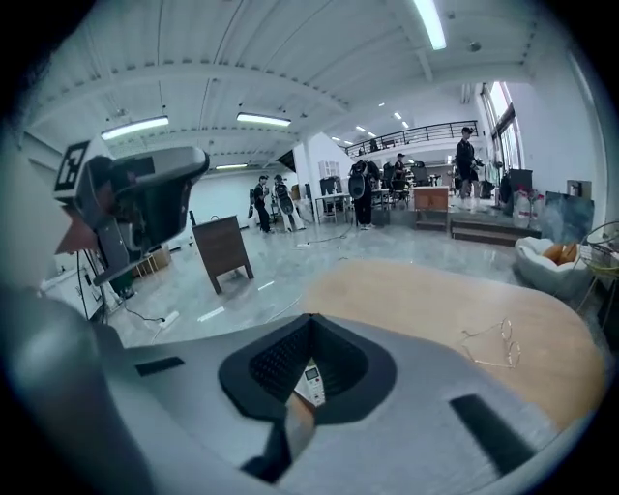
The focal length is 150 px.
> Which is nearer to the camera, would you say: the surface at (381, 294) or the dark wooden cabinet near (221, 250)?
The surface at (381, 294)
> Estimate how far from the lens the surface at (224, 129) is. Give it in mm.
About 2663 mm
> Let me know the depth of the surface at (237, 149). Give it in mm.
About 4018 mm
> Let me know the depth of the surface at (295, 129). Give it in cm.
About 355.4 cm
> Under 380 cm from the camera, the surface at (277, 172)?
No
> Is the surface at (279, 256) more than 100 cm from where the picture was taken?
Yes
